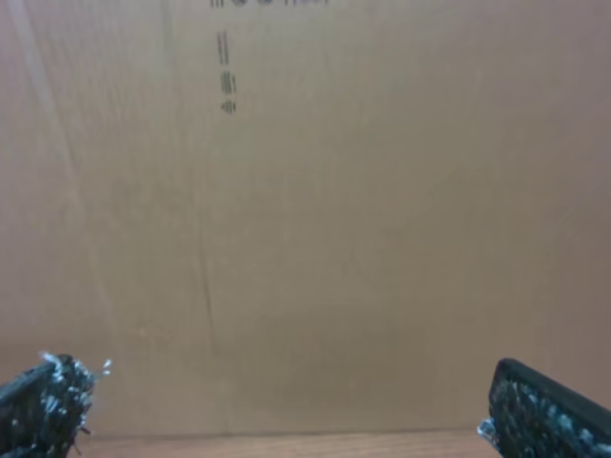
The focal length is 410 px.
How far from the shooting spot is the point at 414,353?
58.8cm

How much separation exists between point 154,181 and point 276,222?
144 mm

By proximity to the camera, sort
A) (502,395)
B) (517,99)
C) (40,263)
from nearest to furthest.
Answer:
(502,395) → (517,99) → (40,263)

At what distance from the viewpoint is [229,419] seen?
64.3 cm

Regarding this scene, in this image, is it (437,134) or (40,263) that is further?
(40,263)

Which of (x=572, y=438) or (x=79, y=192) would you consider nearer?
(x=572, y=438)

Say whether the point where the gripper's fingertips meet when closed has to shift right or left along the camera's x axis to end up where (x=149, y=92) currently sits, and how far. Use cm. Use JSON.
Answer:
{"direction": "left", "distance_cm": 15.1}

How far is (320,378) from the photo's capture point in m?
0.607

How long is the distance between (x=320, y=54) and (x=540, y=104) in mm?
226

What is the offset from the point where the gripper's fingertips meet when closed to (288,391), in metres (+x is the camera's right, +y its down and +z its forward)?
(-0.023, 0.209, 0.523)

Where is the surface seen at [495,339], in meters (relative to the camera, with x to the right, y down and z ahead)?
(0.264, 0.153, 0.580)

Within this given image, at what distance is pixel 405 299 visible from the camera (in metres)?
0.543

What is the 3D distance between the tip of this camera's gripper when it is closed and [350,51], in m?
0.357

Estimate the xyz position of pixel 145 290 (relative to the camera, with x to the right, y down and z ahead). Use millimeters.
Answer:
(-206, 80, 526)

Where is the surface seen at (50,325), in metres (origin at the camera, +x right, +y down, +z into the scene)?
(-0.346, 0.130, 0.546)

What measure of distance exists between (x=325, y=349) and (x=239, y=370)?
12.9 cm

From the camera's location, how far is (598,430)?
65mm

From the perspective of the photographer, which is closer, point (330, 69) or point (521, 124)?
point (330, 69)

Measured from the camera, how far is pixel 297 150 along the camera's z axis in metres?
0.435

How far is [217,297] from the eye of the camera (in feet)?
1.750

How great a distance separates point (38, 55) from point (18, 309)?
0.337 meters

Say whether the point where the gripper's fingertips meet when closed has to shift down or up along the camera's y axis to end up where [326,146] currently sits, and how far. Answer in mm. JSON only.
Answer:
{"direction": "up", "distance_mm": 120}

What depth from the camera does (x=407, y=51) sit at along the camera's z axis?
38.7 centimetres

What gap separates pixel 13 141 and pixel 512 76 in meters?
0.513

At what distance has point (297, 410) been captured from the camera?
638 millimetres

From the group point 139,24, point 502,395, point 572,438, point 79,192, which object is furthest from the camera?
point 79,192

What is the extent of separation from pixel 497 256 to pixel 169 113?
414 mm
